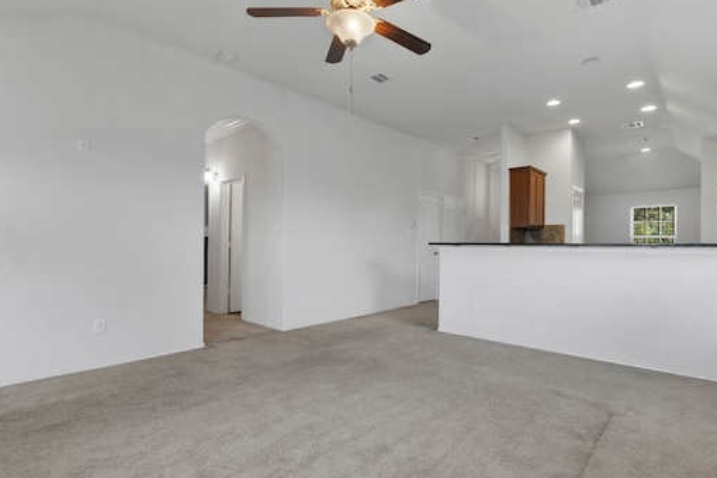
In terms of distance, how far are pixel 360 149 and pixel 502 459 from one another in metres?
5.06

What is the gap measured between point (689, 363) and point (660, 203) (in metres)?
8.52

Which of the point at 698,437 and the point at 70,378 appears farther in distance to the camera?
the point at 70,378

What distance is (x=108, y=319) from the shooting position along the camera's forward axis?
3.79 meters

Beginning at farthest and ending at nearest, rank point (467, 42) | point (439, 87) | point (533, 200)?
point (533, 200), point (439, 87), point (467, 42)

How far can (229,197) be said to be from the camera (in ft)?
21.1

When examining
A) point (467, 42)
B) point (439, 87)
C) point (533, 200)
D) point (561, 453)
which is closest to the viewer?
point (561, 453)

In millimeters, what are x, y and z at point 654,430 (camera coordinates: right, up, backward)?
(1841, -1193, -2243)

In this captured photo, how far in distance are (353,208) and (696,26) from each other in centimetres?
439

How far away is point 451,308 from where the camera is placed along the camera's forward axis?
4967 millimetres

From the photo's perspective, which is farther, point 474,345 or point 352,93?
point 352,93

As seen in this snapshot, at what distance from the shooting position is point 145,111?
4069 mm

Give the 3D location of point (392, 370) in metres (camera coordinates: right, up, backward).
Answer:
(0.32, -1.20, -3.49)

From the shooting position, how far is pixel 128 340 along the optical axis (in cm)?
390

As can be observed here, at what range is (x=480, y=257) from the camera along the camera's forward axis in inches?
187

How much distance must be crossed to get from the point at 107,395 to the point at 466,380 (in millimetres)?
2797

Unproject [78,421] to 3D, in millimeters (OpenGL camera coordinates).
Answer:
(-1799, -1180, -2629)

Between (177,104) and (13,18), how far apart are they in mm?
1299

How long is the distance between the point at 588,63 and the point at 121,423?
5380 mm

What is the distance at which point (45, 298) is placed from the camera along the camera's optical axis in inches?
138

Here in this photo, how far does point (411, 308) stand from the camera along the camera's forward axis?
6.87 metres

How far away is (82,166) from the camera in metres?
3.70

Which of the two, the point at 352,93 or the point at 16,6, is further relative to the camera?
the point at 352,93
